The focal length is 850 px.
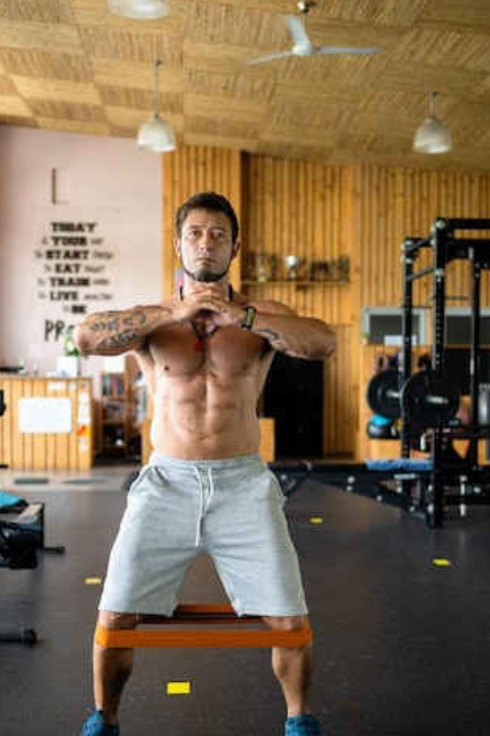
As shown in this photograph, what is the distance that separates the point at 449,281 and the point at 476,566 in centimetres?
702

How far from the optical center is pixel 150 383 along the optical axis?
2.11m

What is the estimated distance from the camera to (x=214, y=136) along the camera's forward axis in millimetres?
10195

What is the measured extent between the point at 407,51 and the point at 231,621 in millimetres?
6070

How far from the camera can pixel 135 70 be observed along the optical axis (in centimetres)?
826

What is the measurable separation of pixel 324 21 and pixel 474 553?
4.14 m

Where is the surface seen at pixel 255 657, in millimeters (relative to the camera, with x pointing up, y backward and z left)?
(-992, -2852, -35)

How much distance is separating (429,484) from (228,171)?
5.97 meters

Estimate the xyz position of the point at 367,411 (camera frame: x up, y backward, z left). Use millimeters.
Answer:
(-514, -9975, -1438)

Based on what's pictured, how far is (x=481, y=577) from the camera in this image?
13.5 feet

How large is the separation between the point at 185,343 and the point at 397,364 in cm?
600

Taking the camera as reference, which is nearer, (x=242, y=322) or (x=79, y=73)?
(x=242, y=322)

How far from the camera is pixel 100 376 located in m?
10.6

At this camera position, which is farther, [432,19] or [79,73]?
[79,73]

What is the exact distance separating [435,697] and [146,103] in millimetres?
8032

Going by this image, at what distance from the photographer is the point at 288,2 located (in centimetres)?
626

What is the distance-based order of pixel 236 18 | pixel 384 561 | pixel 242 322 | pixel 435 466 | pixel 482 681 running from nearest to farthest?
1. pixel 242 322
2. pixel 482 681
3. pixel 384 561
4. pixel 435 466
5. pixel 236 18

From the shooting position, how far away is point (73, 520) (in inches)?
224

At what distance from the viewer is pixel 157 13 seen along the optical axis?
16.3 feet

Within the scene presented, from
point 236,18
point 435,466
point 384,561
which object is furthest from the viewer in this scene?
point 236,18

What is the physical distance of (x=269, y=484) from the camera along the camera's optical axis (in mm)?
2024

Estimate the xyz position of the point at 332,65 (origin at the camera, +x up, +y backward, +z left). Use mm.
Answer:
(2630, -7528, -761)

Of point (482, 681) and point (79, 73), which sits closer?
point (482, 681)
